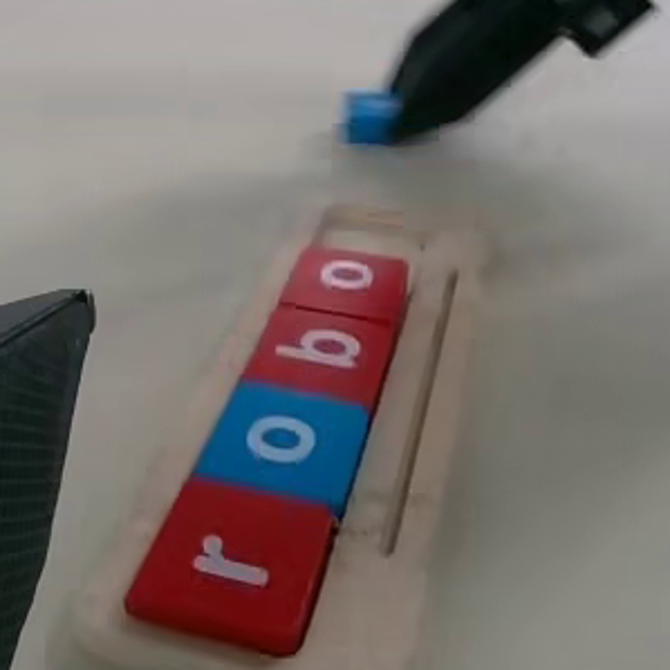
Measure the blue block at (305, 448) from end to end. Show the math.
Actual size ≈ 3.2 cm
Opposite edges: (220, 423), (358, 464)
Size in pixels = √((358 − 220)² + (464 − 423)²) = 144 px
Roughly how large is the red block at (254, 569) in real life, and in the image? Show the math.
Actual size ≈ 3.2 cm
Opposite edges: (153, 543), (318, 586)
Size in pixels = √((318 − 153)² + (586 − 543)²) = 171 px
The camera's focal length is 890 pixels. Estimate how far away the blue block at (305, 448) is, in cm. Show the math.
Depth = focal length × actual size ÷ size in pixels = 890 × 3.2 ÷ 144 = 19.8 cm
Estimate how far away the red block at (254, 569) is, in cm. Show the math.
Depth = focal length × actual size ÷ size in pixels = 890 × 3.2 ÷ 171 = 16.7 cm
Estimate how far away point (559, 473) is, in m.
0.210
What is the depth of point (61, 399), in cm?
9.2
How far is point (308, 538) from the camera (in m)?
0.172
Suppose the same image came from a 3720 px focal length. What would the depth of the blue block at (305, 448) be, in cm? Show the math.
Depth = focal length × actual size ÷ size in pixels = 3720 × 3.2 ÷ 144 = 82.7 cm
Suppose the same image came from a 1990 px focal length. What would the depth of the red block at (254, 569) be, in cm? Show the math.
Depth = focal length × actual size ÷ size in pixels = 1990 × 3.2 ÷ 171 = 37.2 cm
